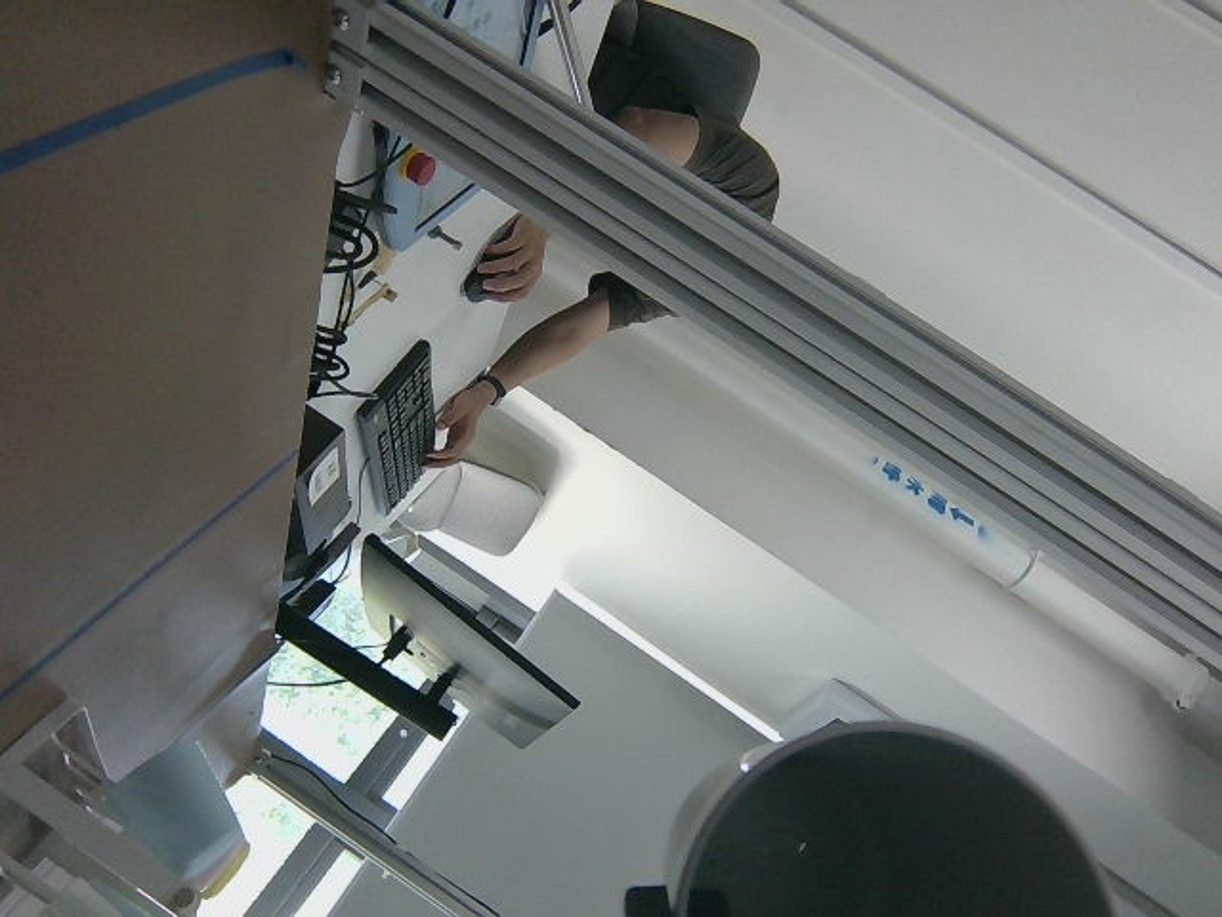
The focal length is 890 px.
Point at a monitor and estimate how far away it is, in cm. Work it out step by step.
Location: (506, 692)
Edge pixels: (361, 565), (548, 728)
Apparent size = √((548 − 361)² + (728 − 565)²) = 248 px
Actual size ≈ 31.8 cm
Distance from the camera = focal length × actual size ÷ apparent size = 890 × 31.8 ÷ 248 = 114.1 cm
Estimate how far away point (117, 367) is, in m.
0.48
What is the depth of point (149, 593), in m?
0.69
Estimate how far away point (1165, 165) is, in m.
2.03
